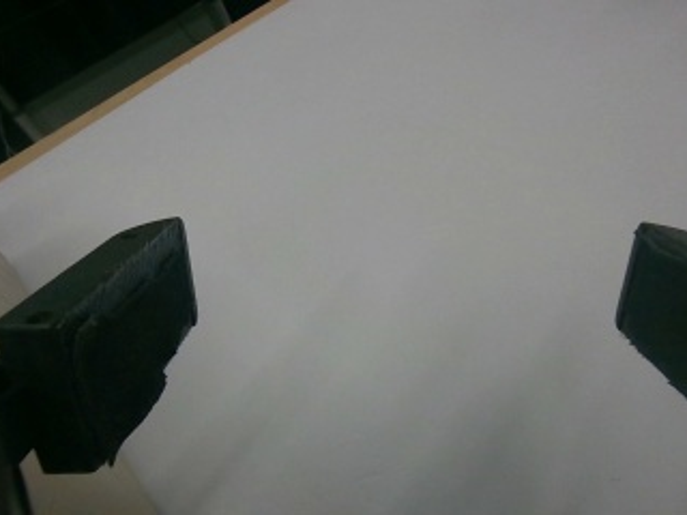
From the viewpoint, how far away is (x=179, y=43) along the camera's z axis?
1713 mm

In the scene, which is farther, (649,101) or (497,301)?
(649,101)

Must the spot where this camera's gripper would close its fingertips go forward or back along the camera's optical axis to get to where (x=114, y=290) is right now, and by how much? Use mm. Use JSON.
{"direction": "back", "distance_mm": 37}

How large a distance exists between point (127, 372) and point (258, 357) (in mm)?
101

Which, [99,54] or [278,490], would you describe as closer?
[278,490]

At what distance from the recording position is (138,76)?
164.7cm

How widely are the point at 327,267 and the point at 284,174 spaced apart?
8.0cm

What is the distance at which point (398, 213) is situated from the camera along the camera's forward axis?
20.6 centimetres

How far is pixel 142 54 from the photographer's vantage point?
5.354 ft

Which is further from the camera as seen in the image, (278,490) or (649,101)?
(649,101)

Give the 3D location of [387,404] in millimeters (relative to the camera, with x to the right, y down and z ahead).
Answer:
(14, 46, 146)

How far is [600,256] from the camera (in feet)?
0.524

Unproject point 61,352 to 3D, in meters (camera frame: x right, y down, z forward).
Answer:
(-0.037, 0.013, 0.063)

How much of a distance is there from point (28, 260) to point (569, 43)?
1.096ft

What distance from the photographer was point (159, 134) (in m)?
0.339

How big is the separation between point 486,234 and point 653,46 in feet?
0.537

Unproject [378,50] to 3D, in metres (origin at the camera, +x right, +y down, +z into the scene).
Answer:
(0.026, -0.149, 0.334)

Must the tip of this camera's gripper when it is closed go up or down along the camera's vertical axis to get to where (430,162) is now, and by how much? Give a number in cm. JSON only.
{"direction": "up", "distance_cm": 4.9}

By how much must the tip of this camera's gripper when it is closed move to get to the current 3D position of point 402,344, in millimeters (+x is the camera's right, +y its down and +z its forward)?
(4, 28, 49)

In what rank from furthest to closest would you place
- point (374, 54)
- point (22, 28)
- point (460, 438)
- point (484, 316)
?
1. point (22, 28)
2. point (374, 54)
3. point (484, 316)
4. point (460, 438)

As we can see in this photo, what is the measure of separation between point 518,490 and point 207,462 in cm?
9.5

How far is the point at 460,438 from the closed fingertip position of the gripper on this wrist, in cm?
5.7

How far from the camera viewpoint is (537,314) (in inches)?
5.98

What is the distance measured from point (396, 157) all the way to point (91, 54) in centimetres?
163.9

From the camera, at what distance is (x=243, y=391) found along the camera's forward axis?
166 mm

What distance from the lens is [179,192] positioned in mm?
274

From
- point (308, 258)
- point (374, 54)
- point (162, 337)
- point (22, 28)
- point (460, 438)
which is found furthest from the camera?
point (22, 28)
